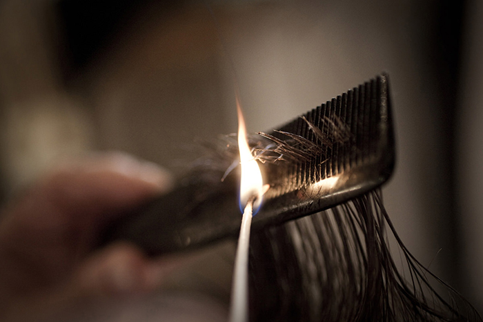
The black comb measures 32 millimeters across.
